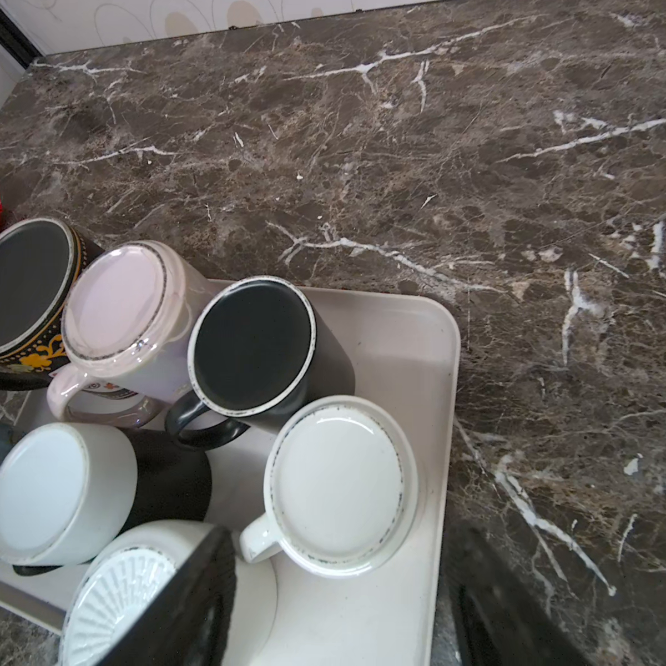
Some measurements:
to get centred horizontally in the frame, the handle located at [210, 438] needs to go right.
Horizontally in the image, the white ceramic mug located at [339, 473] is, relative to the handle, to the right.
